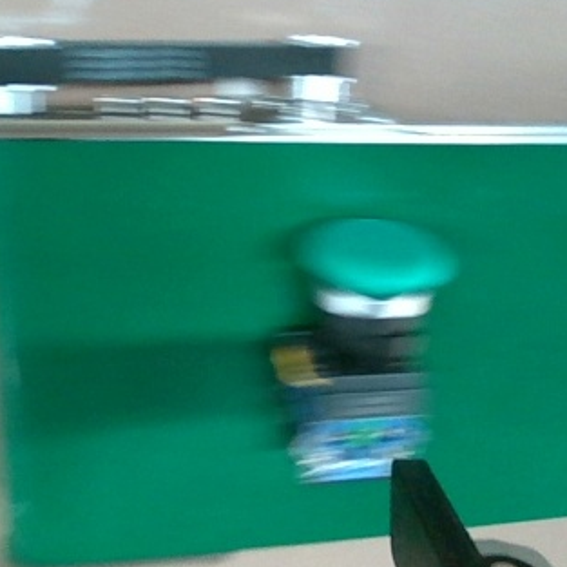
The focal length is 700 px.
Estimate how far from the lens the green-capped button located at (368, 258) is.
213 mm.

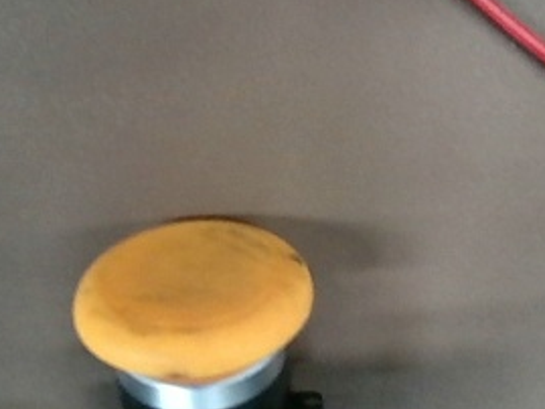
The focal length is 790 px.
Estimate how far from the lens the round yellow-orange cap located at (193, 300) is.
127 mm.

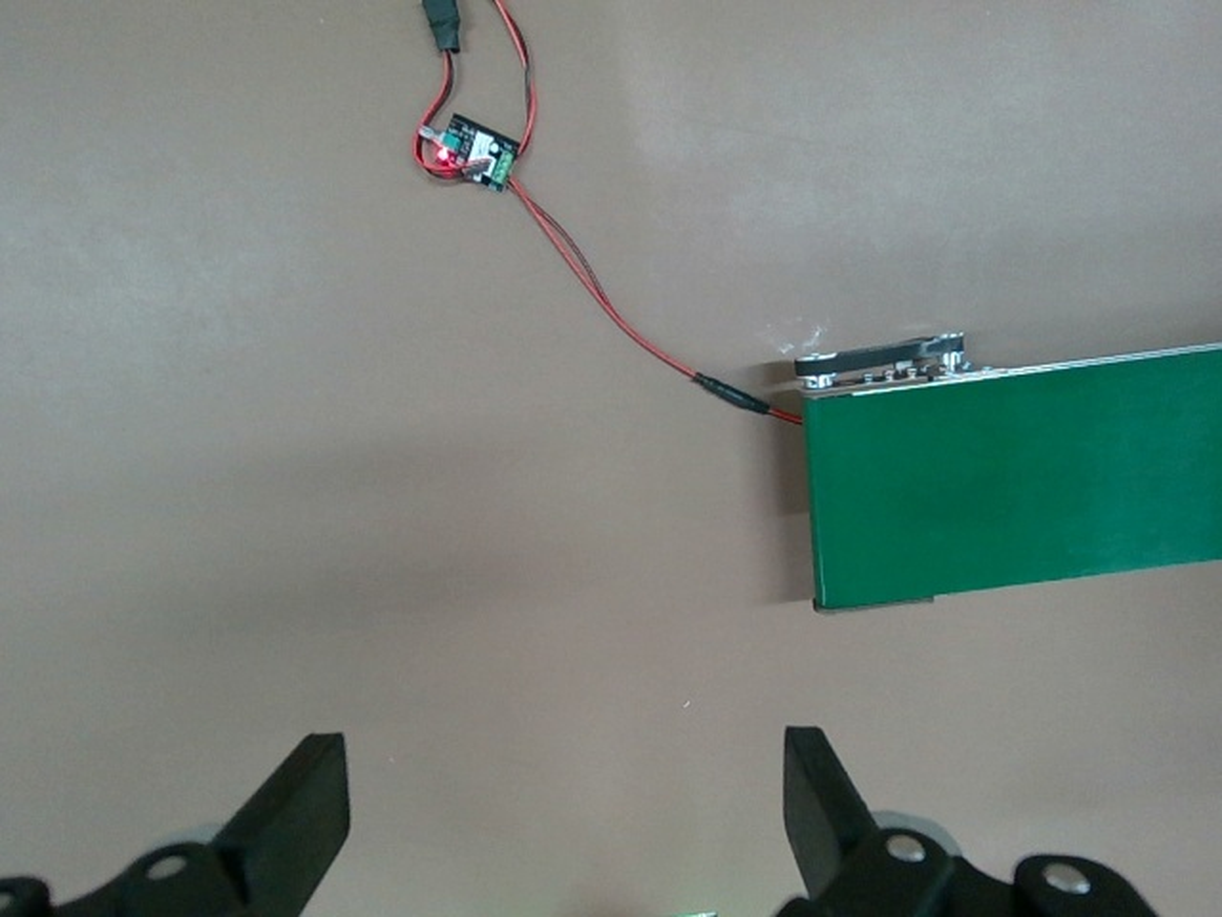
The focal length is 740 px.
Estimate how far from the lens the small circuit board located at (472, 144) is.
499 mm.

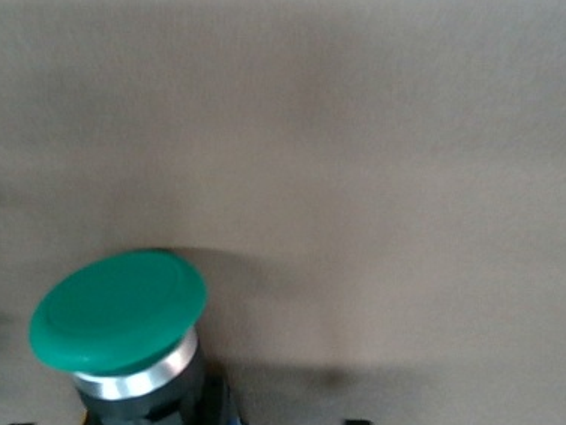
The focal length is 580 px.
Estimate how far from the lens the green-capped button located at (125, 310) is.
121 mm.

